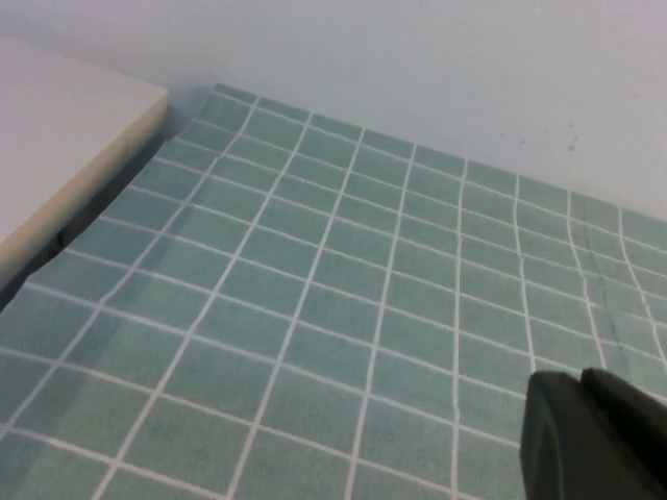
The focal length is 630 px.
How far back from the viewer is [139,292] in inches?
12.08

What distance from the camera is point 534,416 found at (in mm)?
110

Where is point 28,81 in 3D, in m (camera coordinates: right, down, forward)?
(-0.213, -0.121, 0.444)

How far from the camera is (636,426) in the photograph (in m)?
0.094

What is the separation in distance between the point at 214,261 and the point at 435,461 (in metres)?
0.152

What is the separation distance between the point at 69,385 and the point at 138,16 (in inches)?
12.47

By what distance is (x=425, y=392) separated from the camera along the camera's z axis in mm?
300

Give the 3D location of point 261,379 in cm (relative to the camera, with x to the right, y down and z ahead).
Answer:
(-3.3, 5.5, 28.2)

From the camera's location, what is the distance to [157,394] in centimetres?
26.3

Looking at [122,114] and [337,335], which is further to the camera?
[122,114]

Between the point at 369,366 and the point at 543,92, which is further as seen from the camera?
the point at 543,92

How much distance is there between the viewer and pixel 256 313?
314mm

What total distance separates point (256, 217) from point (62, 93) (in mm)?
180

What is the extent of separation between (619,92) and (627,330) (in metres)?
0.175

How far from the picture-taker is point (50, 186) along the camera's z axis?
0.359 metres

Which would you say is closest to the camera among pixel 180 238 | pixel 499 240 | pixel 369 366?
pixel 369 366

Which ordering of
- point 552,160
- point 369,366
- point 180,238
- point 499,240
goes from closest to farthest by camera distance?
point 369,366
point 180,238
point 499,240
point 552,160

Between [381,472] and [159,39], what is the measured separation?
36.6 centimetres

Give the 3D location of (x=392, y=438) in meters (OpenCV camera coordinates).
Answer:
(0.024, 0.079, 0.274)

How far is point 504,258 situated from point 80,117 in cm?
29.4

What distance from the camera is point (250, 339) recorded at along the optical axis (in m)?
0.299

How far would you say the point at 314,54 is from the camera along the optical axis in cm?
46.8
